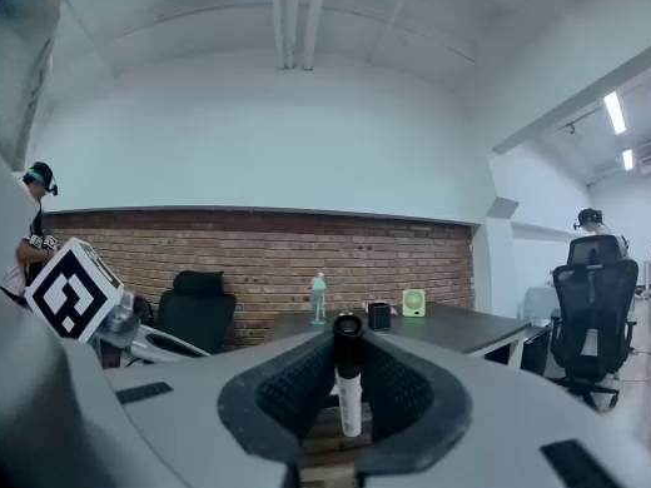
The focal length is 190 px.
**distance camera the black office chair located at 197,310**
Looks like 860mm.

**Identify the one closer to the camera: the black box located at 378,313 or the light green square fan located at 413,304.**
The black box, I think.

